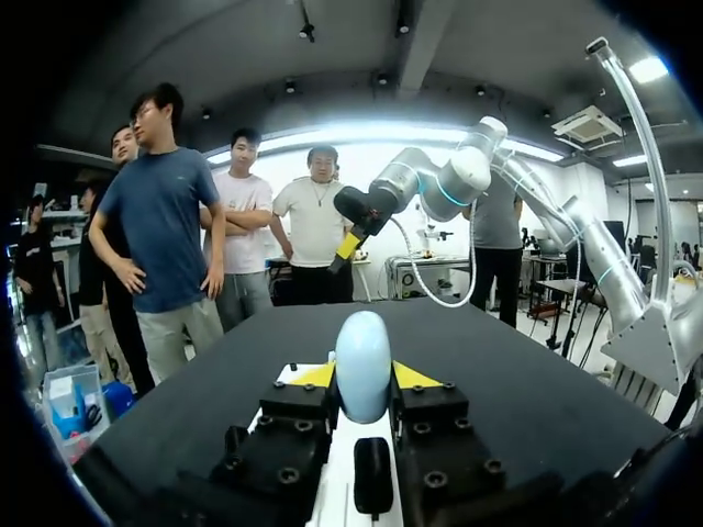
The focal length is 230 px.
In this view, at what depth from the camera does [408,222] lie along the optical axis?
2.90m

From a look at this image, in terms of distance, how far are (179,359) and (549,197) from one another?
138.1 cm

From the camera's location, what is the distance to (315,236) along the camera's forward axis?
4.794ft

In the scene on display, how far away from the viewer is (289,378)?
0.31 meters

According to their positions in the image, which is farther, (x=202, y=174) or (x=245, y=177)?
(x=245, y=177)

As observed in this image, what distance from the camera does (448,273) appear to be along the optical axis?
318.2 cm

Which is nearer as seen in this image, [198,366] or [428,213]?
[198,366]

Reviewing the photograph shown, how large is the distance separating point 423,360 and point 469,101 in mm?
3890

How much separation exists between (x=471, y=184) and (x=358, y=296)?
9.662ft

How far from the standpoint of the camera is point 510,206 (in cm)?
116.8

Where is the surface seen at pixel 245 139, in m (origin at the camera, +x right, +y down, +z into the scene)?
(-0.638, -0.714, 0.937)

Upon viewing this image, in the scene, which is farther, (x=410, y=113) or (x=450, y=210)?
(x=410, y=113)

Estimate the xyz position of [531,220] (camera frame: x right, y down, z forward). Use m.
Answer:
(2.696, -0.926, 3.050)

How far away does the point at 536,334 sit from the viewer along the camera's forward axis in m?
1.88

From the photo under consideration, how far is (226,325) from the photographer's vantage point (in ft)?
3.59

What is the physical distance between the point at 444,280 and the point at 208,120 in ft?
15.04

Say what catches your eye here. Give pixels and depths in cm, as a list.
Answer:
- pale blue earbud case (363, 374): 9.0 cm

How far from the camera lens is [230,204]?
40.72 inches
